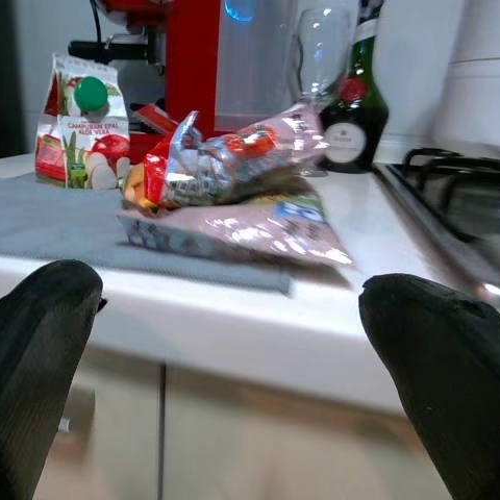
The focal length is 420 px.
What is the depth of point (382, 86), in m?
0.655
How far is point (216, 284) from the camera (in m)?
0.215
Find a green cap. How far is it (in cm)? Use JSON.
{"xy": [90, 94], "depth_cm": 40.1}
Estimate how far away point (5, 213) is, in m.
0.309
